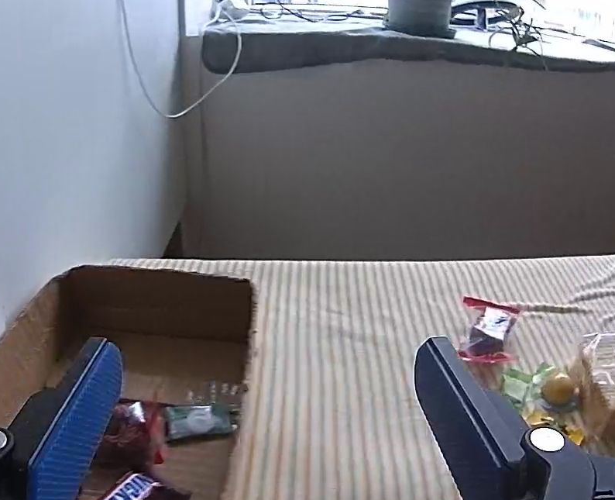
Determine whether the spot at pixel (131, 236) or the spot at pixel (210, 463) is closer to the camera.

the spot at pixel (210, 463)

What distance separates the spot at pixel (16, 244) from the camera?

0.304 meters

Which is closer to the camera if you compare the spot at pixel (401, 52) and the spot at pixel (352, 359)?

the spot at pixel (352, 359)

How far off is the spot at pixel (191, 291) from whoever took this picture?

0.354 meters

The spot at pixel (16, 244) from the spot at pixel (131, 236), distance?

0.275 meters

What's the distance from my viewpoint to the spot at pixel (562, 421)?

0.305 meters

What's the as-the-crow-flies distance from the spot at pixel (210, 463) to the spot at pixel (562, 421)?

0.252 meters

